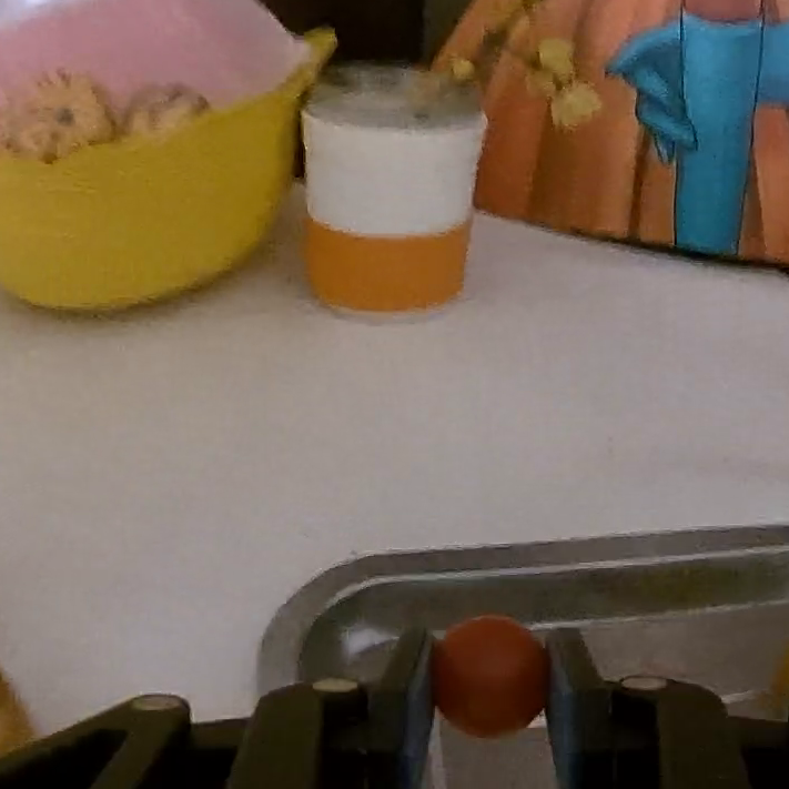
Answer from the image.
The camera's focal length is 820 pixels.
Query: What does the orange-and-white cup seen at (392, 139) measure across (cm)? Digits only.
Result: 7
Query: distance camera the orange-and-white cup seen at (392, 139)
Give it in cm. Digits only.
Result: 32
